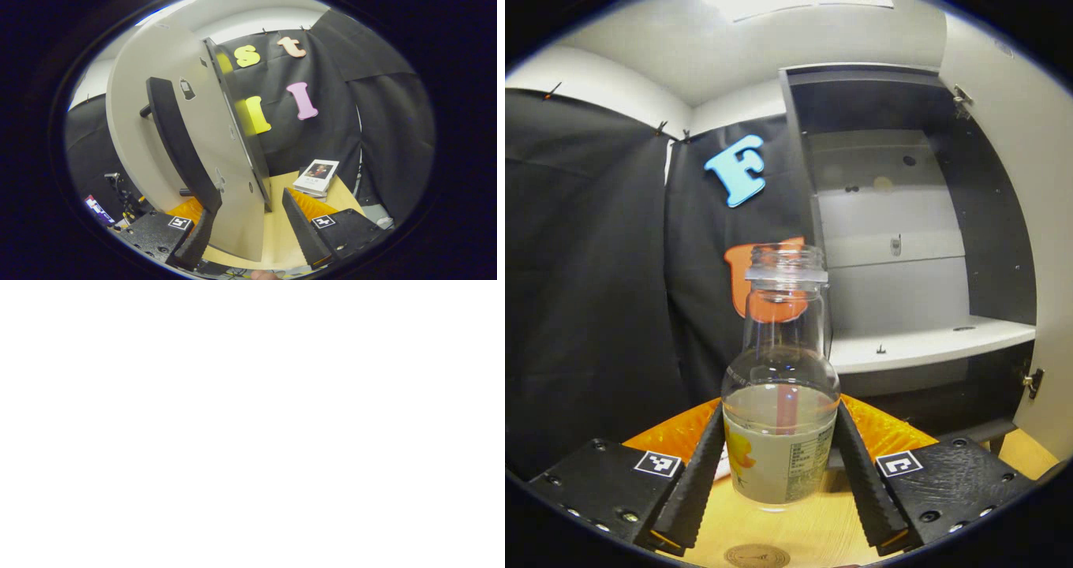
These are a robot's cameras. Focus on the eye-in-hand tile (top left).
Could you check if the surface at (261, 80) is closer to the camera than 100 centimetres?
yes

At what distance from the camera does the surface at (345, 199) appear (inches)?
approximately 11.6 inches

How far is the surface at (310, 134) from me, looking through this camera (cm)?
approximately 70.2 centimetres

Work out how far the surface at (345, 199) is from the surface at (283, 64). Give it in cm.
approximately 93.1 centimetres

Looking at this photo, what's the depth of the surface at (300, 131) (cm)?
approximately 71.4 centimetres

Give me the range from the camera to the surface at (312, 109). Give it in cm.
approximately 67.3 centimetres

